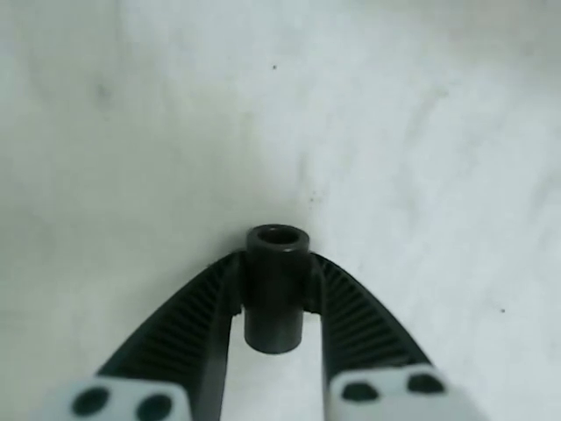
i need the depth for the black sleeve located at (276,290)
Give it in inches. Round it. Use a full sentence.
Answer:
The black sleeve located at (276,290) lies at roughly 5 inches from the camera.
